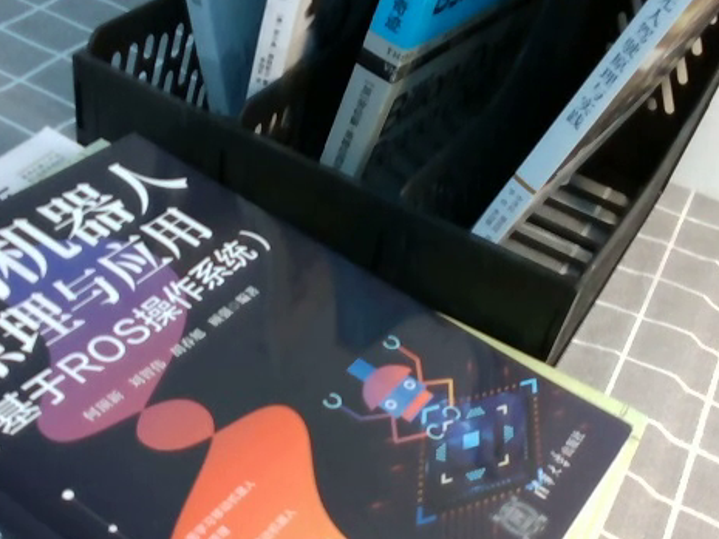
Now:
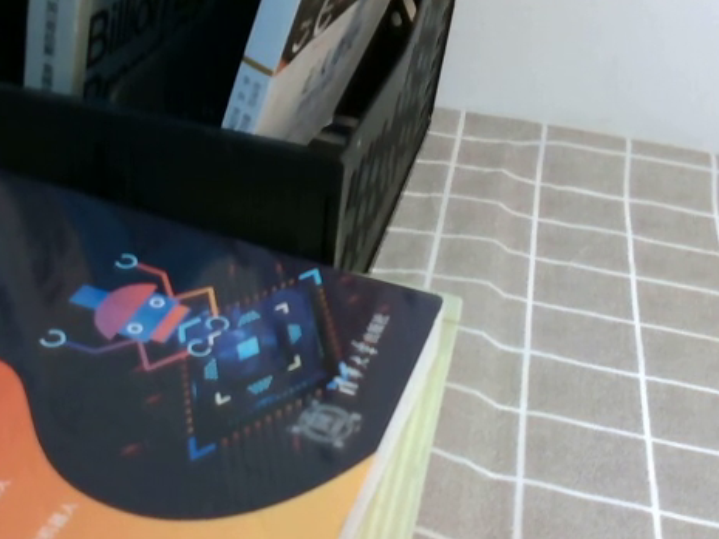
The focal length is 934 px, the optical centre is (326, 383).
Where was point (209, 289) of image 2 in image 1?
[450, 380]
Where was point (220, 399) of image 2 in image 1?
[444, 479]
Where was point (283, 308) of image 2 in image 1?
[503, 409]
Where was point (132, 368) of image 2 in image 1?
[384, 438]
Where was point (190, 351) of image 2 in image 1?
[428, 433]
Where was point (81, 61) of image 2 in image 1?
[377, 131]
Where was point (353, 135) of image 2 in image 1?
[591, 260]
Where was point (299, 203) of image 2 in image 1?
[531, 309]
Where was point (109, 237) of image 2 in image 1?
[381, 316]
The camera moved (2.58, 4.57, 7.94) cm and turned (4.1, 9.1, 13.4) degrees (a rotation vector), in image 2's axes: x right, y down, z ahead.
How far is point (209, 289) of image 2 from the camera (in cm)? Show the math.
Same point in image 1: (450, 380)
Lens distortion: small
Corrected for the turn = (450, 380) rotated by (-4.1, -9.1, -13.4) degrees = (306, 435)
Shift in y = 435 - 289 = 146 px
Pixels from centre = 435 - 383 = 52 px
Depth = (focal length * move down - pixels from centre * move ahead) / shift = (934 * 4.57 - 52 * 7.94) / 146 = (4268.38 - 412.88) / 146 = 3855.5 / 146 = 26.4 cm
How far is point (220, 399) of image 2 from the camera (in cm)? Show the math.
Same point in image 1: (444, 479)
Lens distortion: small
Corrected for the turn = (444, 479) rotated by (-4.1, -9.1, -13.4) degrees = (324, 533)
Shift in y = 533 - 399 = 134 px
Pixels from centre = 533 - 383 = 150 px
Depth = (focal length * move down - pixels from centre * move ahead) / shift = (934 * 4.57 - 150 * 7.94) / 134 = (4268.38 - 1191) / 134 = 3077.38 / 134 = 23.0 cm
